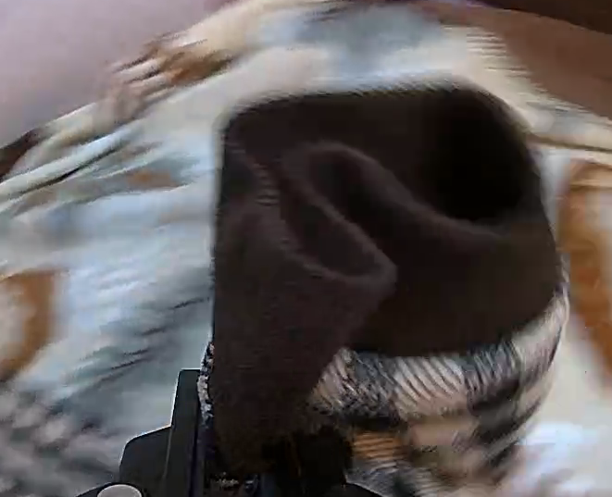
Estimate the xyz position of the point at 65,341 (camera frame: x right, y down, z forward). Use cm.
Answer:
(-16.2, 6.4, 35.8)

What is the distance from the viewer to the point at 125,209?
0.413 m

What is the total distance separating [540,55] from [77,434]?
0.443 metres

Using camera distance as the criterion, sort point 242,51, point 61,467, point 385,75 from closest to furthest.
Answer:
point 61,467
point 385,75
point 242,51

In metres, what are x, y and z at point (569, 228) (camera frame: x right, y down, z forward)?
(0.166, -0.012, 0.328)

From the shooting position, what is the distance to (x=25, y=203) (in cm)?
44.4

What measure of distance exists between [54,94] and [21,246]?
16.2 cm

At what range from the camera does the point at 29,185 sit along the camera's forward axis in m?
0.459

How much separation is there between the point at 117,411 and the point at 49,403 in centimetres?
5.3

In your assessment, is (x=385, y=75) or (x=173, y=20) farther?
(x=173, y=20)

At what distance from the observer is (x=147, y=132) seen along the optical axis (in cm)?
46.9

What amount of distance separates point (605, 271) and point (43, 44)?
498 millimetres

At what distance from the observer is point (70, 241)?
1.341ft

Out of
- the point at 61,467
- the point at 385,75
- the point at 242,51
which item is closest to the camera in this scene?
the point at 61,467

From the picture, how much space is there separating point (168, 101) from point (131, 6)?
10.6cm

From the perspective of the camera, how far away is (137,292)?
36.9cm

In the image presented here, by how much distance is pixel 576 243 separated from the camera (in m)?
0.321

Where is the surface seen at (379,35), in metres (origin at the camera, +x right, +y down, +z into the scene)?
(0.059, -0.162, 0.413)

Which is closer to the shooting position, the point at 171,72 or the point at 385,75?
the point at 385,75

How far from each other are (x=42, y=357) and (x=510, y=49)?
0.432 metres

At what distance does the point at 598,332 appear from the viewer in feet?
0.942

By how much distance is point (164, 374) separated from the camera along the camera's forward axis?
324mm
